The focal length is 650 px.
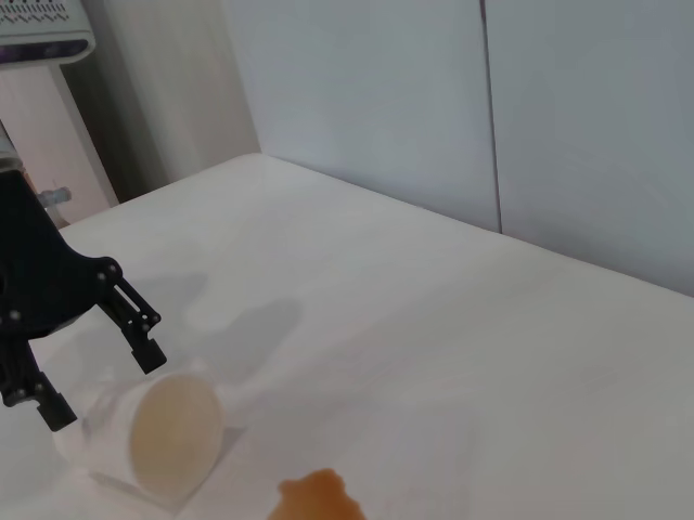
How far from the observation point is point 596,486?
0.349 meters

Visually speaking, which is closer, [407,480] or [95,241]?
[407,480]

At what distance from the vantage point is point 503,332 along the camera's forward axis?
476 millimetres

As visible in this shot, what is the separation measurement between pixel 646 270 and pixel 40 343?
1.654 feet

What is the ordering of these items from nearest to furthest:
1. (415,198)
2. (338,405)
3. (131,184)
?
1. (338,405)
2. (415,198)
3. (131,184)

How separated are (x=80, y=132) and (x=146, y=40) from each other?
19.06 inches

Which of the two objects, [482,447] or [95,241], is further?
[95,241]

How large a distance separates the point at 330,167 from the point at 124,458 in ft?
1.619

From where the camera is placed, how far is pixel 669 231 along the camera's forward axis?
47.4cm

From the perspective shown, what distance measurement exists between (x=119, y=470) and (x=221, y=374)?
13.3 centimetres

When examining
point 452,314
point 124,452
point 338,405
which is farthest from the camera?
point 452,314

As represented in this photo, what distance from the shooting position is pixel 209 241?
2.298 ft

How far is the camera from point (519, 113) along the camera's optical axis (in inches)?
20.84

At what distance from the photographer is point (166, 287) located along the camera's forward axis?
62.4 centimetres

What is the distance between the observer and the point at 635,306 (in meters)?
0.474

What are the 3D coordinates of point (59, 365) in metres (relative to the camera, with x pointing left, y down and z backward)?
(0.241, 0.084, -0.541)

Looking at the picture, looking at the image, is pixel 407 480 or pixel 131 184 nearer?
pixel 407 480

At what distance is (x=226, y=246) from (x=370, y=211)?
0.507 feet

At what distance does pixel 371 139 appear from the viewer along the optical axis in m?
0.700

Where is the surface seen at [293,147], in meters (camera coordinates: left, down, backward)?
(0.078, -0.146, -0.837)

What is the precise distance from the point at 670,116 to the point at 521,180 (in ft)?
0.479

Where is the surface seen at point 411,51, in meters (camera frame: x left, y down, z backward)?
(-0.051, -0.189, -0.591)

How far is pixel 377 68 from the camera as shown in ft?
2.093
